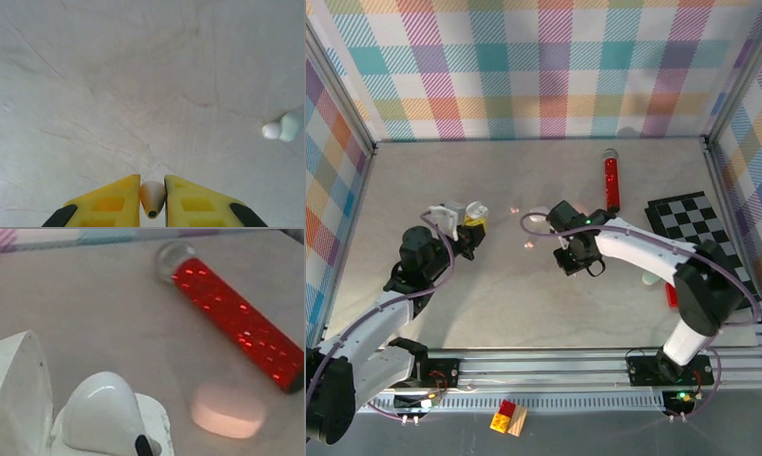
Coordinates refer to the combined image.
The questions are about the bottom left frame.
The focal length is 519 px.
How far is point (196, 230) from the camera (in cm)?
78.3
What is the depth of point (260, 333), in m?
0.499
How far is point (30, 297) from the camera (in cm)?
52.2
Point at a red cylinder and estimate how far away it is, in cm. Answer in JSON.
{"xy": [242, 325], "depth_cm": 51.1}
